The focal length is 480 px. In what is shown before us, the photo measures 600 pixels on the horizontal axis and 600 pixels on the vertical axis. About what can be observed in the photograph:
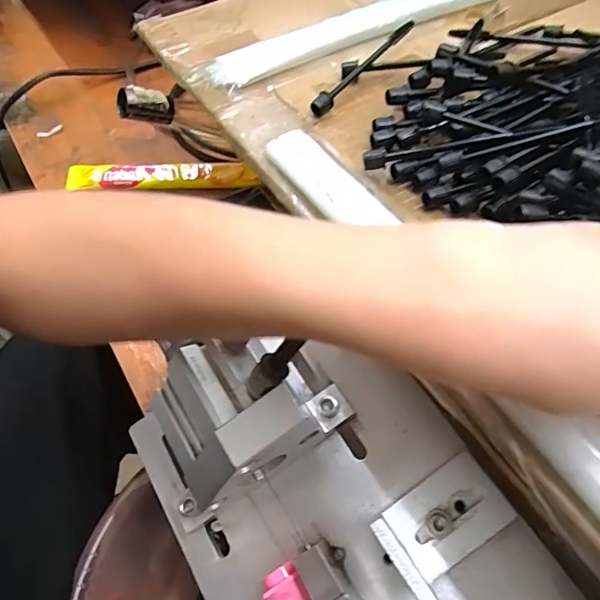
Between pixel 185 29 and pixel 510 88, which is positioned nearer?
pixel 510 88

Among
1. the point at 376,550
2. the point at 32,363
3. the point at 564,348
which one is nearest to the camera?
the point at 564,348

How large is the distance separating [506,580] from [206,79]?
329mm

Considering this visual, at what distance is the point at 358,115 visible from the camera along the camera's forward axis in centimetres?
29.1

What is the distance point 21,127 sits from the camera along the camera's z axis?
0.47 m

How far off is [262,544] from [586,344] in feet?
0.67

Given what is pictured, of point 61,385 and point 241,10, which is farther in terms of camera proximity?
point 61,385

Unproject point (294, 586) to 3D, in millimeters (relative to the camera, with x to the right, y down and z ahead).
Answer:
(-2, 133, 224)

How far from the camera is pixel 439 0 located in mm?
341

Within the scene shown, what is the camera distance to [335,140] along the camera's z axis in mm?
275

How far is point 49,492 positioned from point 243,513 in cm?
28.7

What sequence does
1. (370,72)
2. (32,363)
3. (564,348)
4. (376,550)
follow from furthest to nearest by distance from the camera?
(32,363) > (370,72) > (376,550) > (564,348)

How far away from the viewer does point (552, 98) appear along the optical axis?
0.870ft

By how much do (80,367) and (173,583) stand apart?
0.844ft

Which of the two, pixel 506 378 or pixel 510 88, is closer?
pixel 506 378

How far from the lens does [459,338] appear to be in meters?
0.12

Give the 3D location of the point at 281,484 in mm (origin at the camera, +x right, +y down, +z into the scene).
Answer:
(-10, 102, 265)

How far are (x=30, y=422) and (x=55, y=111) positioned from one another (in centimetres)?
31.4

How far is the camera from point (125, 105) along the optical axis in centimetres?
33.4

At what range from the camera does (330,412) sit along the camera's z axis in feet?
0.85

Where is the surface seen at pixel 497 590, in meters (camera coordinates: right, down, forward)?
(0.093, 0.137, 0.227)

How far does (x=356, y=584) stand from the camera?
24.0cm
